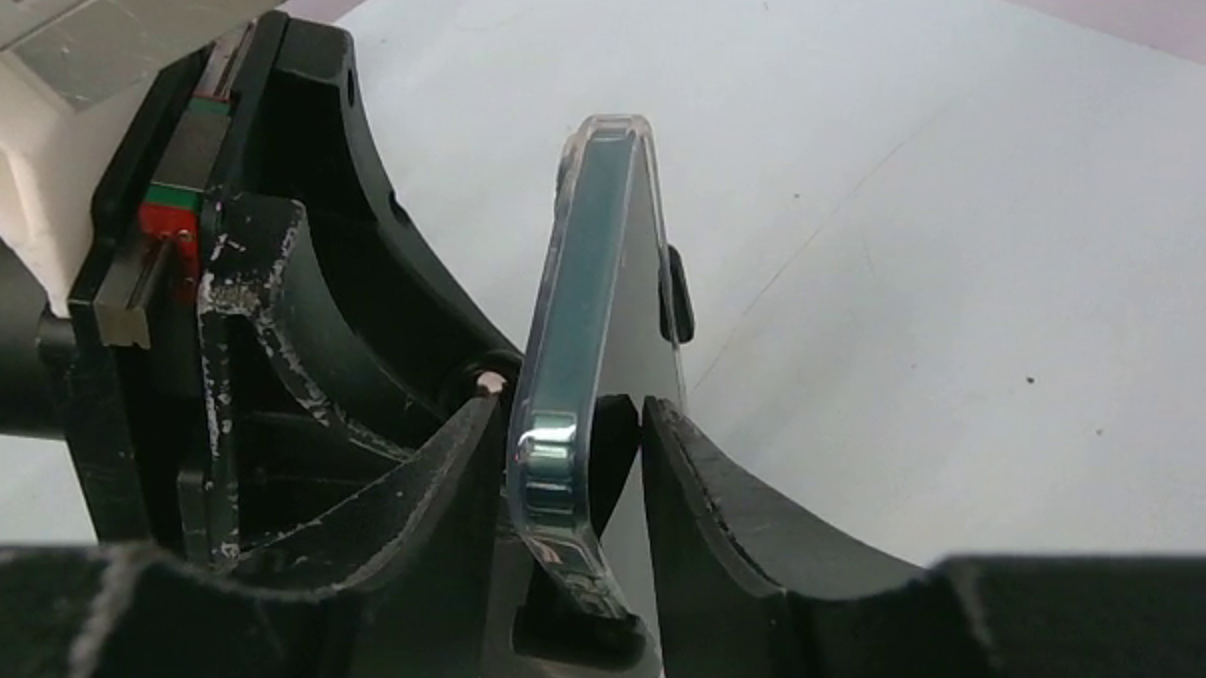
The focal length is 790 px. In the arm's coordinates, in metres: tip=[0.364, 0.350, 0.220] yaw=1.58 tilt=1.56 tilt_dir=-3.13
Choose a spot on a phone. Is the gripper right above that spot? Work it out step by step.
Phone: pixel (603, 353)
Spot straight below the gripper: (568, 415)
Gap right in the image ≈ 0.011 m
Gap up in the image ≈ 0.000 m
Image right, in the arm's axes = (cos(yaw), sin(yaw)) = (cos(1.58), sin(1.58)) = (-0.009, 1.000)
Image up, in the arm's axes = (-sin(yaw), cos(yaw)) = (-1.000, -0.009)
Move = gap right * image right + gap up * image up = 0.011 * (-0.009, 1.000) + 0.000 * (-1.000, -0.009) = (0.000, 0.011) m
Goal = tip + move = (0.364, 0.350) + (0.000, 0.011) = (0.364, 0.361) m
Length of the move = sqrt(0.000^2 + 0.011^2) = 0.011 m
Lined up (within 0.02 m)? 0.011 < 0.02, so yes
